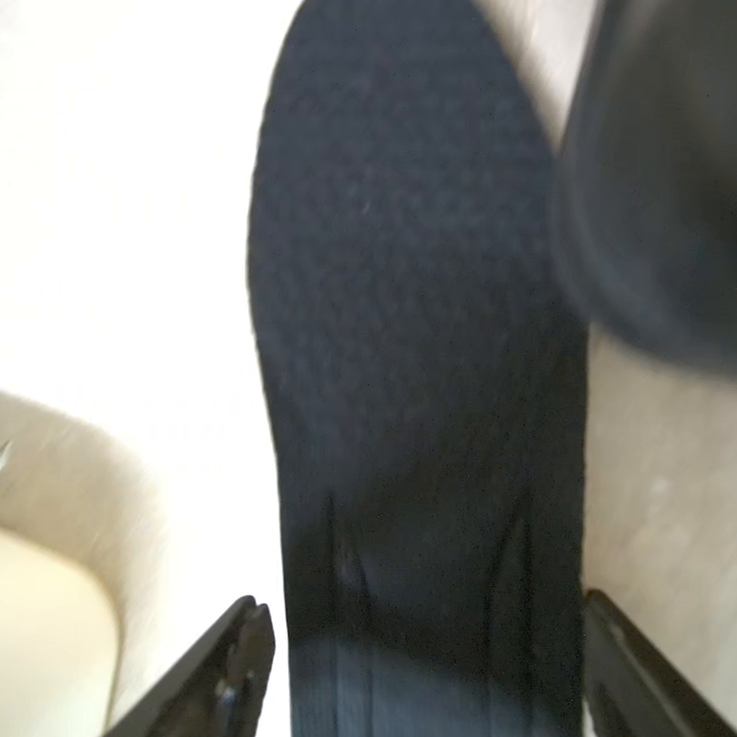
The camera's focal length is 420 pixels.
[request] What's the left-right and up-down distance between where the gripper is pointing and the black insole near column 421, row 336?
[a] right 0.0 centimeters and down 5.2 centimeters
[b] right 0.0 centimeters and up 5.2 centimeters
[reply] b
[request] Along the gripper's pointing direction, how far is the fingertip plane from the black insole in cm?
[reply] 2.7 centimeters
